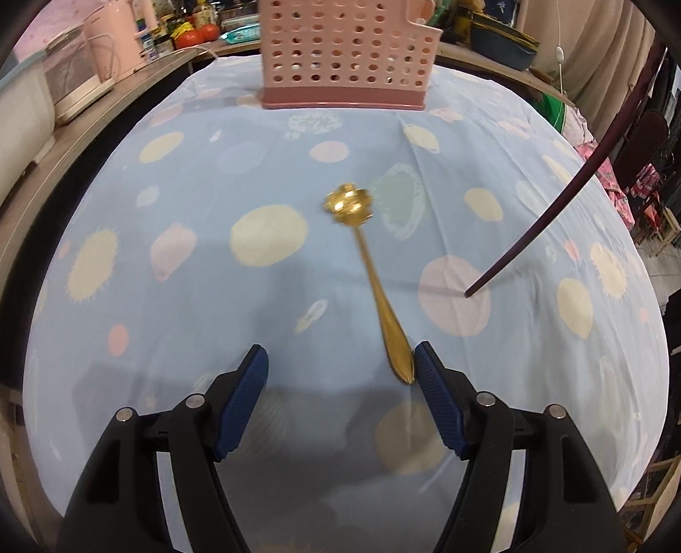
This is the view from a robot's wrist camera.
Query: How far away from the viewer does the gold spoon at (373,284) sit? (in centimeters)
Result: 14.1
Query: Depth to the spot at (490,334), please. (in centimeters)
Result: 12.8
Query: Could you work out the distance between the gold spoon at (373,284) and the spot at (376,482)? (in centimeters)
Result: 10.0
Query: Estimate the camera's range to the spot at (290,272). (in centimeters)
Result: 14.2
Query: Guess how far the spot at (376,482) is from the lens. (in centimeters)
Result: 9.2
